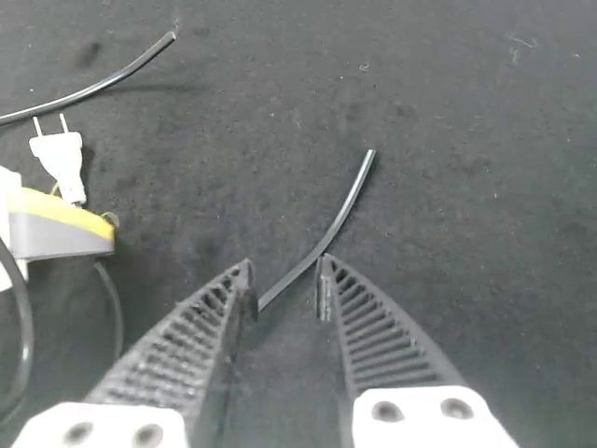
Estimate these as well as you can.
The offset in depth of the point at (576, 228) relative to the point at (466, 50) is -5 cm.
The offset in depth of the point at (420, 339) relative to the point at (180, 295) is -10 cm.
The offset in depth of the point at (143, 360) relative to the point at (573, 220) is -11 cm.
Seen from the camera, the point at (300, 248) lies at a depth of 20 cm.
